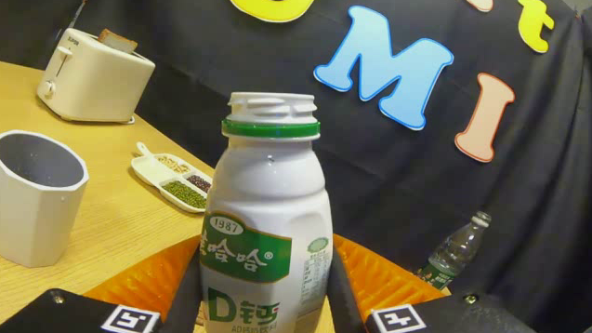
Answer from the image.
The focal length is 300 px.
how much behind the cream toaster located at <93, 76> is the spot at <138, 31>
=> approx. 0.323 m
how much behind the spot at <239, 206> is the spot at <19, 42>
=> approx. 0.465 m
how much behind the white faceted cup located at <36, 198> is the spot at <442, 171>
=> approx. 0.620 m
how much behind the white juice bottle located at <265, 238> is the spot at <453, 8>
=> approx. 0.580 m
